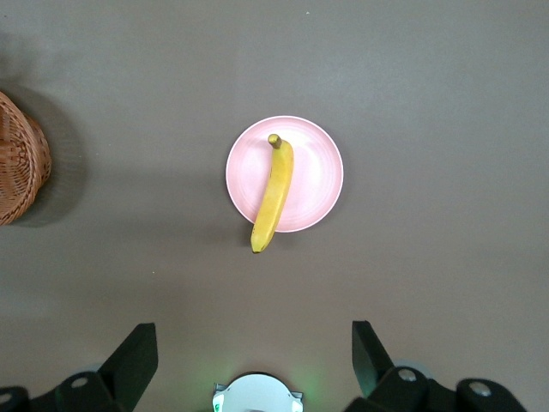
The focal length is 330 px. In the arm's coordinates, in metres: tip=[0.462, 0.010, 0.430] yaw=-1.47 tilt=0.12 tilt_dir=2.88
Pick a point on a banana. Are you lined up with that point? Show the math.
Banana: pixel (279, 182)
Spot straight below the gripper: (278, 189)
Offset right in the picture ~ 0.002 m
Offset up in the picture ~ 0.011 m
Picture right, in the arm's axes = (cos(yaw), sin(yaw)) = (cos(-1.47), sin(-1.47)) = (0.101, -0.995)
Picture up, in the arm's axes = (-sin(yaw), cos(yaw)) = (0.995, 0.101)
Move = offset right * picture right + offset up * picture up = 0.002 * (0.101, -0.995) + 0.011 * (0.995, 0.101) = (0.011, -0.001) m
Goal = tip + move = (0.462, 0.010) + (0.011, -0.001) = (0.473, 0.009) m
Length of the move = sqrt(0.011**2 + (-0.001)**2) = 0.011 m
Lined up (within 0.02 m)? 0.011 < 0.02, so yes
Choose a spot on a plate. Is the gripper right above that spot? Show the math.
Plate: pixel (317, 178)
Spot straight below the gripper: (278, 189)
Offset right in the picture ~ 0.068 m
Offset up in the picture ~ 0.013 m
Picture right, in the arm's axes = (cos(yaw), sin(yaw)) = (cos(-1.47), sin(-1.47)) = (0.101, -0.995)
Picture up, in the arm's axes = (-sin(yaw), cos(yaw)) = (0.995, 0.101)
Move = offset right * picture right + offset up * picture up = 0.068 * (0.101, -0.995) + 0.013 * (0.995, 0.101) = (0.020, -0.066) m
Goal = tip + move = (0.462, 0.010) + (0.020, -0.066) = (0.482, -0.056) m
Length of the move = sqrt(0.020**2 + (-0.066)**2) = 0.069 m
Lined up (within 0.02 m)? 0.069 >= 0.02, so no
